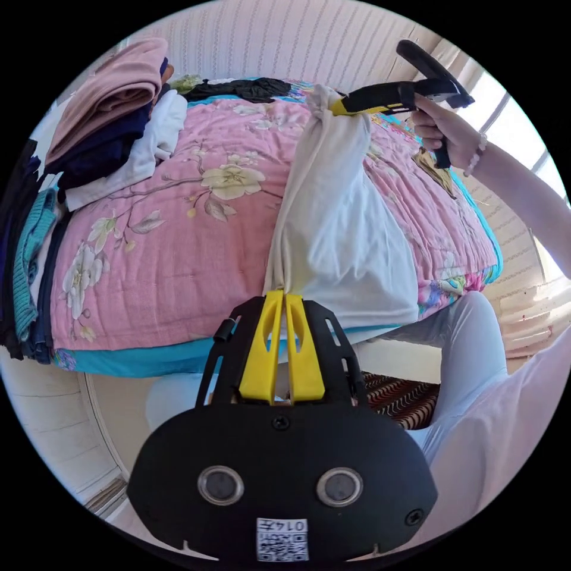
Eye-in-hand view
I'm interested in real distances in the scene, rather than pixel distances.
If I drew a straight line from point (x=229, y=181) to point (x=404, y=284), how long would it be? 0.296 m
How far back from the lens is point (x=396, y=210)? 0.253 m
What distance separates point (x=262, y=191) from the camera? 0.211 m
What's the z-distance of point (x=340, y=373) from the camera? 0.067 m
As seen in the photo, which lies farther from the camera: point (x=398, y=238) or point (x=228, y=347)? point (x=398, y=238)
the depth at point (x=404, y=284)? 0.209 m
